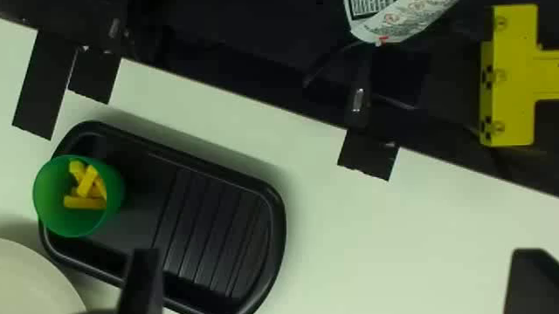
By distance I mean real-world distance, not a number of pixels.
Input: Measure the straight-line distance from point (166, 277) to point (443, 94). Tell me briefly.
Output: Point (166, 277) and point (443, 94) sit about 31.7 cm from each other.
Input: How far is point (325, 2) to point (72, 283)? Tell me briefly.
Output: Straight-line distance, point (325, 2) to point (72, 283): 38.6 cm.
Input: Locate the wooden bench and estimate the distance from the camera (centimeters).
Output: I can't answer that: there isn't a wooden bench in the photo.
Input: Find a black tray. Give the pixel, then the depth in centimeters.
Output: (213, 229), 63.4 cm
